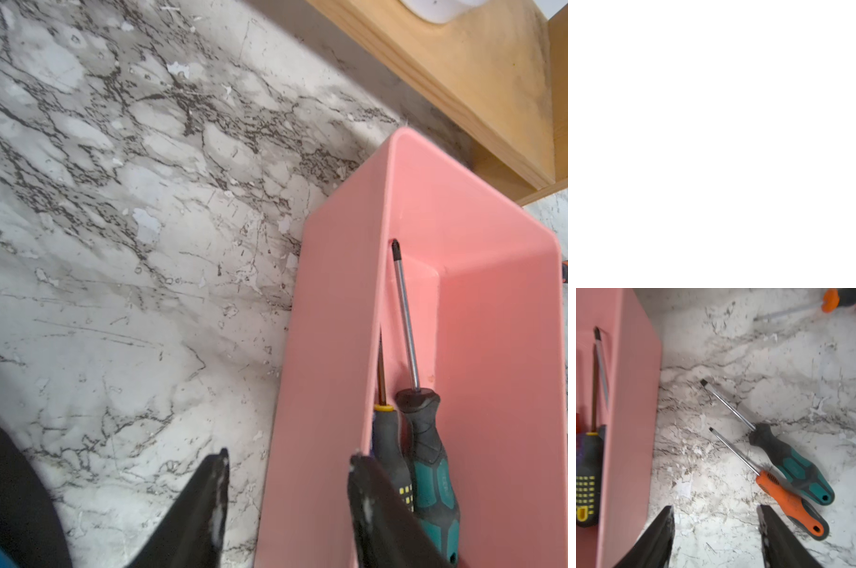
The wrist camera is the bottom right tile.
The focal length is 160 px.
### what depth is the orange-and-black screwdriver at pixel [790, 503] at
6.2 inches

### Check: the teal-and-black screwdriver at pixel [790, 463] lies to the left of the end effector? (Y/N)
N

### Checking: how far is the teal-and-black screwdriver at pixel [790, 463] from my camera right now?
6.0 inches

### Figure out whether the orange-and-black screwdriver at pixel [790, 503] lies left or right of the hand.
right

